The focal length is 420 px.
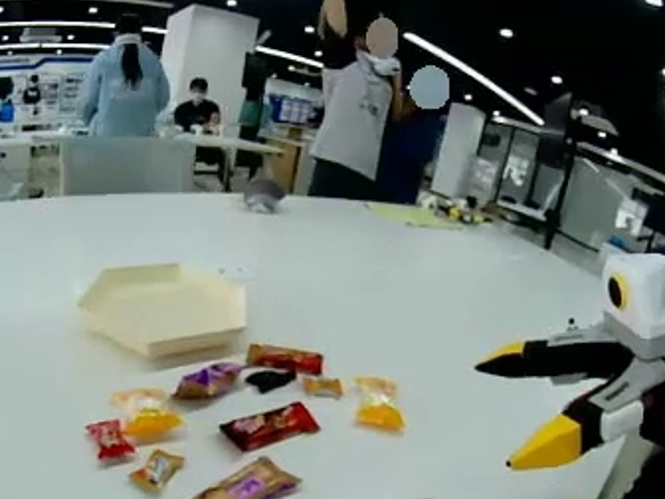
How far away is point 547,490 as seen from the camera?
33.1 centimetres

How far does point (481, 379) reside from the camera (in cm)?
51.9

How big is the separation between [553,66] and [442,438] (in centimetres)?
572.5

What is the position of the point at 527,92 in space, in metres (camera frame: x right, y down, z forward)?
(2.992, -2.506, 5.642)

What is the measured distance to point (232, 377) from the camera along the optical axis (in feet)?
1.243

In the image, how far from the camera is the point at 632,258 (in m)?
0.255

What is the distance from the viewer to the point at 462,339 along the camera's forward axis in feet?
2.044

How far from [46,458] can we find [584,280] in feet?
5.640

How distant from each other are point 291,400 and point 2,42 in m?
7.685

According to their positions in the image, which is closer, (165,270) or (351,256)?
(165,270)

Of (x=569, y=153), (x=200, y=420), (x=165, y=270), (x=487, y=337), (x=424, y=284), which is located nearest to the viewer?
(x=200, y=420)

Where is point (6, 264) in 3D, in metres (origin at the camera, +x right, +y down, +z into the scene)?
(-0.506, -0.001, 0.516)

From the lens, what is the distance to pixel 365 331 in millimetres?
571

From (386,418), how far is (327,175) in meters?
1.424

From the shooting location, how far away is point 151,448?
280 mm

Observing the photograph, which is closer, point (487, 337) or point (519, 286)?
point (487, 337)

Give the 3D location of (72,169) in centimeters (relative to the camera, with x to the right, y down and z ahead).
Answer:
(-71.2, -25.7, 100.3)

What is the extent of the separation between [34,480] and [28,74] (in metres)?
7.238

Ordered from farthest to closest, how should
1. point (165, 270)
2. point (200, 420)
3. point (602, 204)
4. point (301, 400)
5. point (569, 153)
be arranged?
1. point (602, 204)
2. point (569, 153)
3. point (165, 270)
4. point (301, 400)
5. point (200, 420)

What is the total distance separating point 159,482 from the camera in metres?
0.246

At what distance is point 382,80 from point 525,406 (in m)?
1.475

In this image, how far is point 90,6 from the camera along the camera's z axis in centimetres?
481.6

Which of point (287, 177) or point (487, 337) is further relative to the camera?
point (287, 177)
